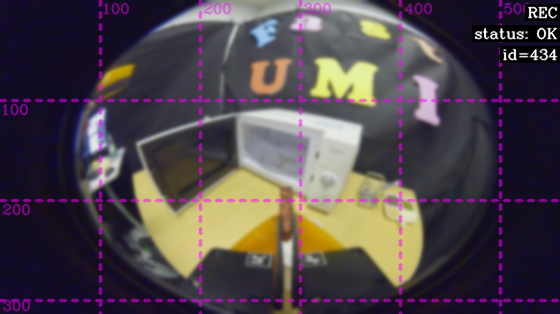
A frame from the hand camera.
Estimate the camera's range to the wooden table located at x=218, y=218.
Maybe 35 cm.
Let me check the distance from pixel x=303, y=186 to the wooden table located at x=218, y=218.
I get 28 cm.
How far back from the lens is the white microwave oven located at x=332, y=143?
Looks like 29 cm.
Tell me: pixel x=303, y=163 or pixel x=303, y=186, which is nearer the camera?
Pixel x=303, y=186 is nearer the lens.
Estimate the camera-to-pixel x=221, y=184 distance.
Depth: 49 cm.
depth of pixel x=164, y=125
The camera is 79 cm from pixel x=164, y=125.
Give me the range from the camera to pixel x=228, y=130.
It's roughly 46 cm from the lens.
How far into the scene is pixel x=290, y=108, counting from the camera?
Roughly 77 cm from the viewpoint.
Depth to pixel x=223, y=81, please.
Roughly 90 cm.
